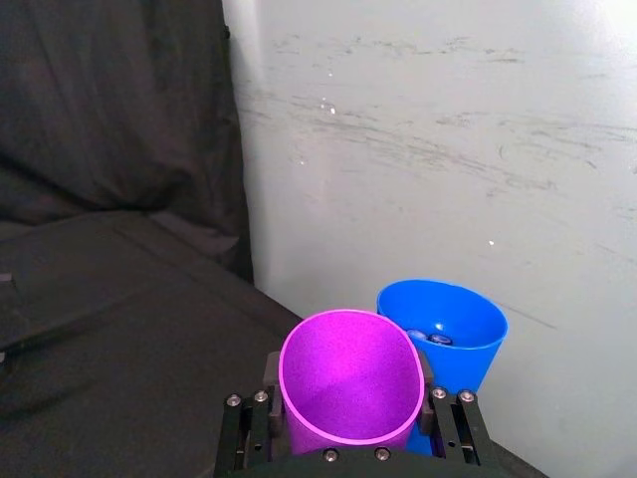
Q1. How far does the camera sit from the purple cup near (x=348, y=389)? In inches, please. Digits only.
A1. 6.9

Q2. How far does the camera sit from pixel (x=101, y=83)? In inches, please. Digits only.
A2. 24.1

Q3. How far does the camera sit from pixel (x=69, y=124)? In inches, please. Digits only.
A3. 24.6

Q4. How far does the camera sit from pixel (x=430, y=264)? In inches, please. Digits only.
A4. 25.5

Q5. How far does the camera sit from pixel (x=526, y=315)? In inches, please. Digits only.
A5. 21.7

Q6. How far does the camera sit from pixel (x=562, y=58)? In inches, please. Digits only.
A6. 16.7

